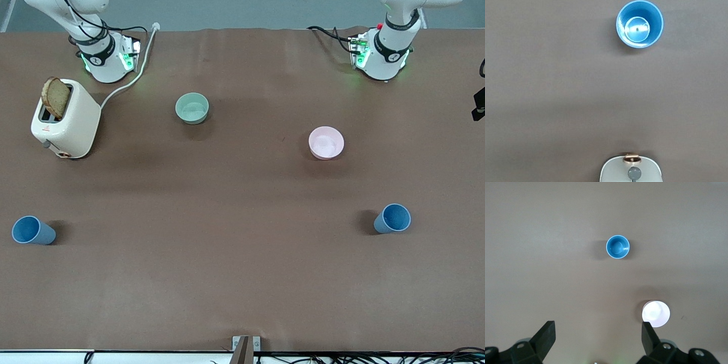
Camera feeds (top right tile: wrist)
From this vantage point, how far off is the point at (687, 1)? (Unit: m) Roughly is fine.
0.60 meters
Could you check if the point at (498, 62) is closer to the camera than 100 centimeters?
yes
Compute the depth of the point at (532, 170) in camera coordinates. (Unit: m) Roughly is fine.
0.66 meters
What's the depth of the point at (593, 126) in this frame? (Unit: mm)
638 millimeters
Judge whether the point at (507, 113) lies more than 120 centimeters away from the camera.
no
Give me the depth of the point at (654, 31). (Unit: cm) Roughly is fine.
54 centimeters
